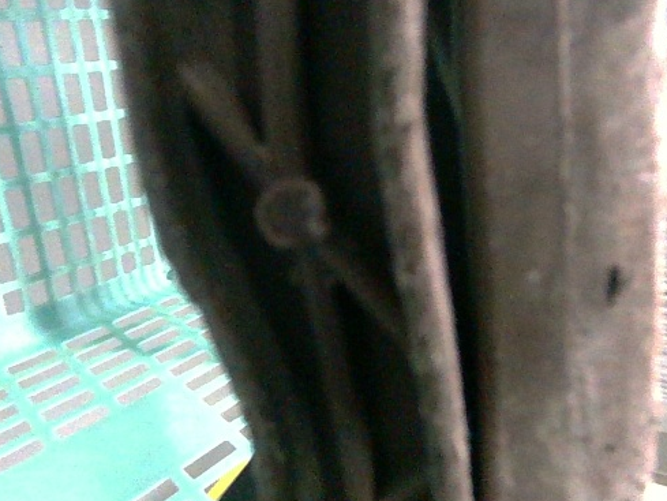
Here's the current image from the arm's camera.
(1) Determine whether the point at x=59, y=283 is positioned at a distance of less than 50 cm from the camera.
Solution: yes
